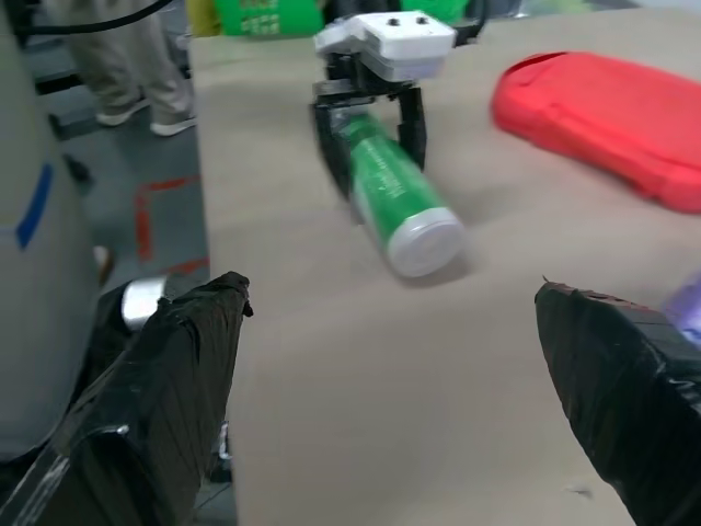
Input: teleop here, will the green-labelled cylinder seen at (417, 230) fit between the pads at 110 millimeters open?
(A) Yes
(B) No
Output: A
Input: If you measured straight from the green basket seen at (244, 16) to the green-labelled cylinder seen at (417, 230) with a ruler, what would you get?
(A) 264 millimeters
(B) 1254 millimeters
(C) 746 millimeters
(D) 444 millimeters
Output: D
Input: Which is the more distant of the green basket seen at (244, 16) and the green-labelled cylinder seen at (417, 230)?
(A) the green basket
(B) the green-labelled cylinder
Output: A
